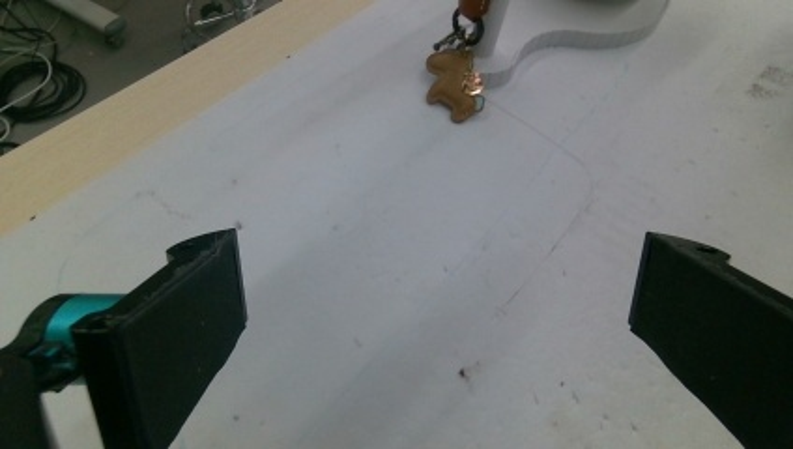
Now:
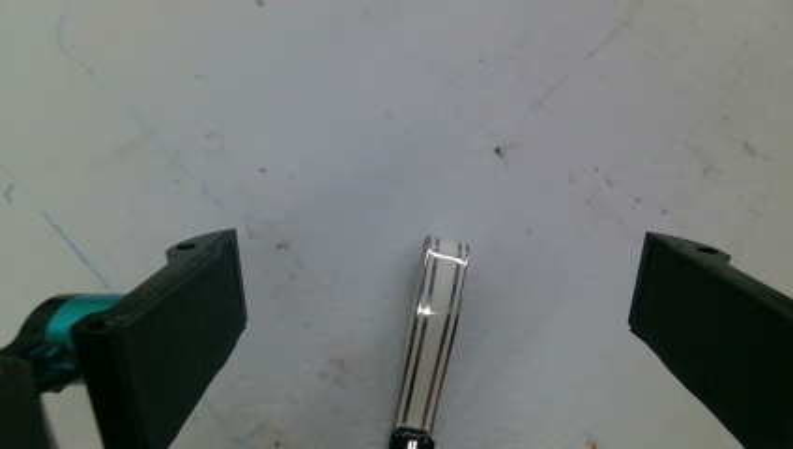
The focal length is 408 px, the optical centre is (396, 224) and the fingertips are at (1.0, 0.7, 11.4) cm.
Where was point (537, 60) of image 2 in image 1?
[500, 261]
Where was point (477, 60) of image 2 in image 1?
[442, 269]
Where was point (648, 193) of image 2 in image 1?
[616, 408]
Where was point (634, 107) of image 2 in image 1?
[599, 304]
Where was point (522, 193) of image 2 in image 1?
[487, 422]
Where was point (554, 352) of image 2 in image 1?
out of view
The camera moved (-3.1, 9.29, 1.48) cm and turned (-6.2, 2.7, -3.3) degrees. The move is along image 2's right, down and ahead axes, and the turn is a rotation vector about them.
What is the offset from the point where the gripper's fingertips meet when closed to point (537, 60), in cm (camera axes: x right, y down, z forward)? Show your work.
Same point in image 1: (500, 261)
Lens distortion: small
With the camera's turn undone = (500, 261) rotated by (6.2, -2.7, 3.3) degrees = (478, 222)
Shift in y = 222 − 60 = 162 px
Pixels from centre = 222 − 224 = -2 px
Depth = (focal length × move down − pixels from centre × move ahead) / shift = (408 × 9.29 − (-2) × 1.48) / 162 = (3790.32 − (-2.96)) / 162 = 3793.28 / 162 = 23.4 cm
Right of the camera = (x − centre x) × depth / focal length = (537 − 396) × 23.4 / 408 = 8.1 cm
Down from the camera = (y − centre y) × depth / focal length = (60 − 224) × 23.4 / 408 = -9.4 cm
Offset = (right, down, depth) − fingertips = (8.1, -9.4, 23.4) − (1.0, 0.7, 11.4) = (7.1, -10.1, 12.0) cm
Between the fingers? no
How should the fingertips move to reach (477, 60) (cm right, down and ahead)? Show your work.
Same point in image 1: (442, 269)
Lens distortion: small
With the camera's turn undone = (442, 269) rotated by (6.2, -2.7, 3.3) degrees = (421, 227)
Shift in y = 227 − 60 = 167 px
Pixels from centre = 227 − 224 = 3 px
Depth = (focal length × move down − pixels from centre × move ahead) / shift = (408 × 9.29 − 3 × 1.48) / 167 = (3790.32 − 4.44) / 167 = 3785.88 / 167 = 22.7 cm
Right of the camera = (x − centre x) × depth / focal length = (477 − 396) × 22.7 / 408 = 4.5 cm
Down from the camera = (y − centre y) × depth / focal length = (60 − 224) × 22.7 / 408 = -9.1 cm
Offset = (right, down, depth) − fingertips = (4.5, -9.1, 22.7) − (1.0, 0.7, 11.4) = (3.5, -9.8, 11.3) cm
Between the fingers? no
